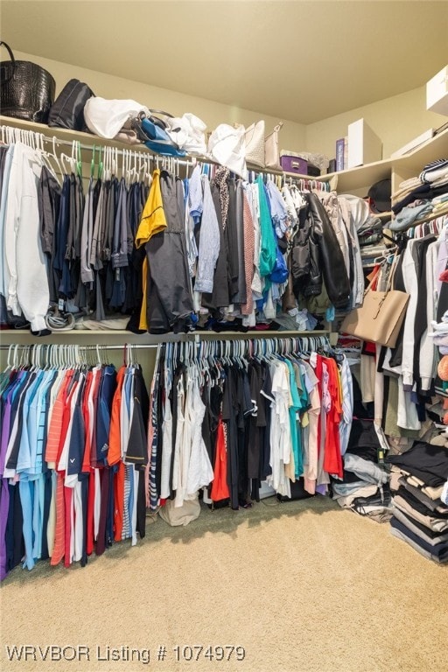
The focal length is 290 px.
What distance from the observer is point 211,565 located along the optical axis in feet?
5.00

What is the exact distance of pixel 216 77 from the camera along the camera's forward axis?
2.14 meters

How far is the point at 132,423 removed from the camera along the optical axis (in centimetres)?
154

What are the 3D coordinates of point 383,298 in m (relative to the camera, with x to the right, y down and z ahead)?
(1.02, -0.24, 1.84)

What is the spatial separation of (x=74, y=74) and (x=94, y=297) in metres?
1.72

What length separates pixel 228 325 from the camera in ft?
6.61

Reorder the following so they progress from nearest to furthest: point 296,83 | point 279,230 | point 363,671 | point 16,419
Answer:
point 363,671, point 16,419, point 279,230, point 296,83

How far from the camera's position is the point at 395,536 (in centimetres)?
174

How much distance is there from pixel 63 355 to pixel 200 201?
3.94 feet

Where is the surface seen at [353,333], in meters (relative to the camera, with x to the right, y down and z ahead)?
(0.88, -0.01, 1.97)

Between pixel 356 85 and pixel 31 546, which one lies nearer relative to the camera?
pixel 31 546

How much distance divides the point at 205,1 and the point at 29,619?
3155 millimetres

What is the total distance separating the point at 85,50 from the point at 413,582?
3631mm

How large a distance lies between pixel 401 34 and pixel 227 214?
5.32ft

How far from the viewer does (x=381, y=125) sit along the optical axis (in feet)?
7.88

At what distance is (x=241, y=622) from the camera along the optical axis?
4.00ft

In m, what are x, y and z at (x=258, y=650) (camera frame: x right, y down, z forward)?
(0.13, 1.22, 1.12)

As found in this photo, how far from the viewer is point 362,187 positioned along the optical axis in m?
2.42

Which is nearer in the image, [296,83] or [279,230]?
[279,230]

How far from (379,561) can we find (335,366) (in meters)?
1.09

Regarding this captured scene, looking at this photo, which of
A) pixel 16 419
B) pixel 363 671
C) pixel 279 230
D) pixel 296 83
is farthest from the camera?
pixel 296 83

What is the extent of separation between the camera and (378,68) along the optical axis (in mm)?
2059

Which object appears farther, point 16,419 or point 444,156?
point 444,156
